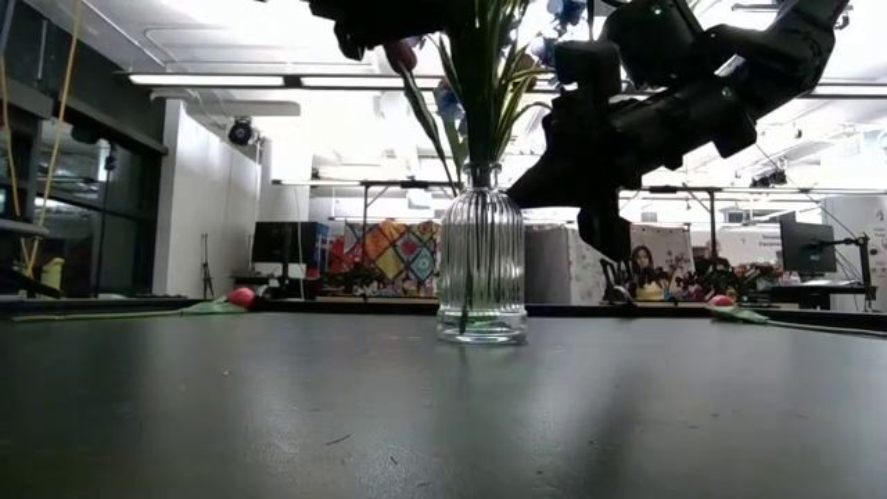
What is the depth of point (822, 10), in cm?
37.0
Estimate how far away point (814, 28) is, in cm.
35.7
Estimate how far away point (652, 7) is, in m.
0.365
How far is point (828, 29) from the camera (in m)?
0.362
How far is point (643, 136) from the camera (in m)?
0.343
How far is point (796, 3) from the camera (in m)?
0.371
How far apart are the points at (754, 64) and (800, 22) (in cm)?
4.7
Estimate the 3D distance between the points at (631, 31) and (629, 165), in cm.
12.0
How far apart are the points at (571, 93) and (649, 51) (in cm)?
6.7
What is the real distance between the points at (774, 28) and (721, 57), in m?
0.042
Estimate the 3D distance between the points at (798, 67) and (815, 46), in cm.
2.3
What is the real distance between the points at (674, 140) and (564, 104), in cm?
9.6
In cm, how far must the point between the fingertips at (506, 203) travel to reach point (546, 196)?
3.1
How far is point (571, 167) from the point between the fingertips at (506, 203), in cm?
5.5
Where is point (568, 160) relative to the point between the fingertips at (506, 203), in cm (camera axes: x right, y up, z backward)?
4.5, 3.1, 1.4
